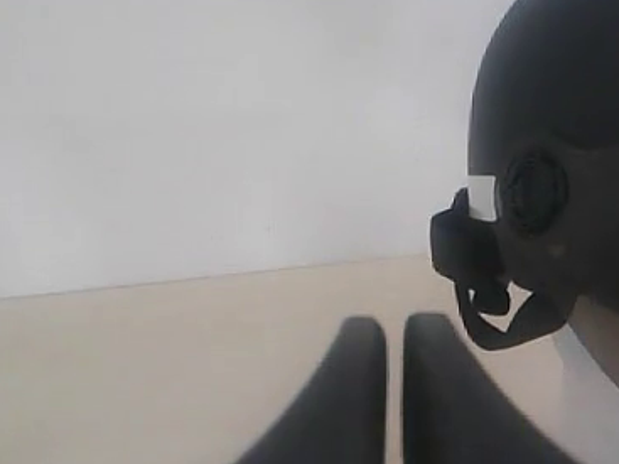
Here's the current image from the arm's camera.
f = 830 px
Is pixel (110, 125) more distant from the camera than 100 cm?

no

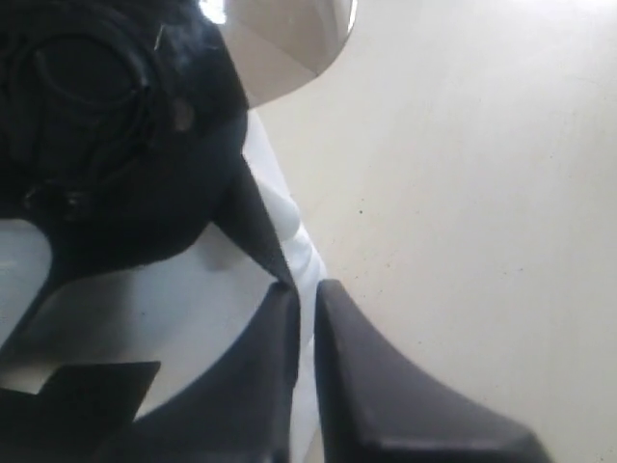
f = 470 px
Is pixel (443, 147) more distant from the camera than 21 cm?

yes

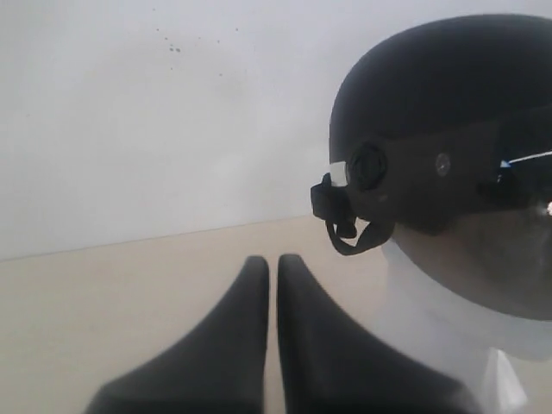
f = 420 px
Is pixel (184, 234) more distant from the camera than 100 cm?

no

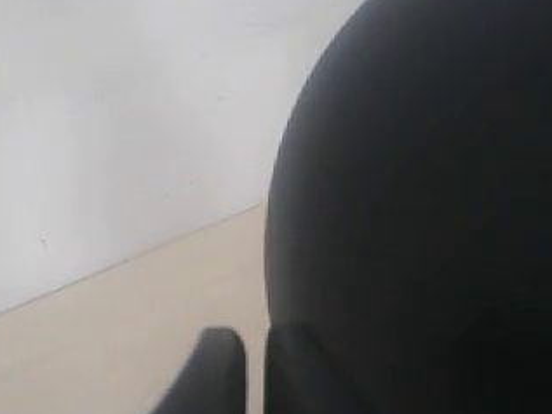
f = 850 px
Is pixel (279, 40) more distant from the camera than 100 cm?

no

